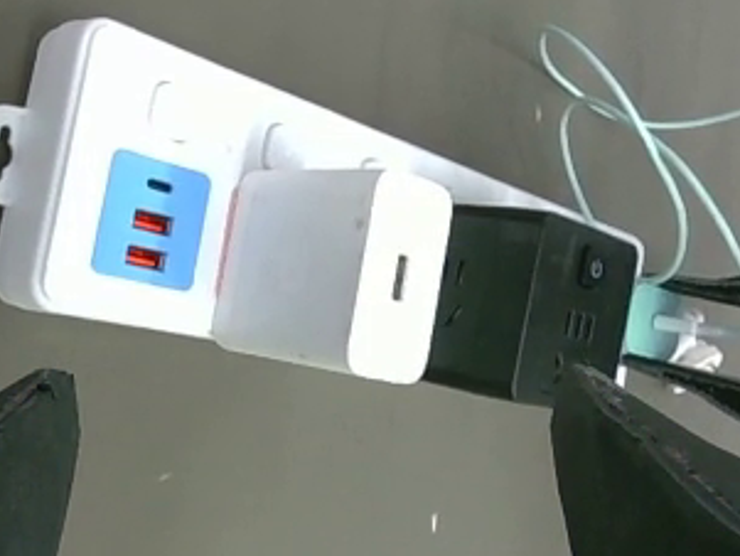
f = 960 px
hey which is further back, pixel x=62, y=175 or pixel x=672, y=510
Answer:
That's pixel x=62, y=175.
hey which is further back, the white charger at pixel x=330, y=271 or pixel x=173, y=392
Answer:
That's pixel x=173, y=392.
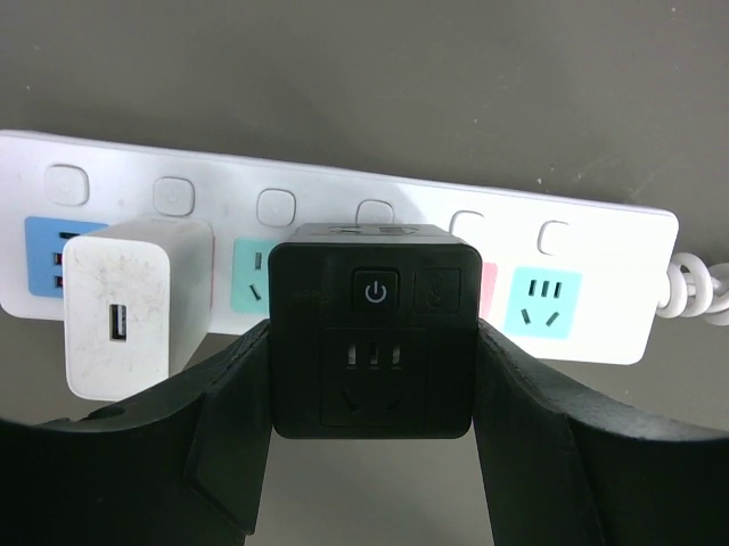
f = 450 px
hey which is further back, the white power strip at pixel x=592, y=222 or the white USB charger at pixel x=134, y=307
Answer:
That's the white power strip.
hey which is further back, pixel x=425, y=526 or the black cube-shaped plug at pixel x=373, y=298
Answer:
That's pixel x=425, y=526.
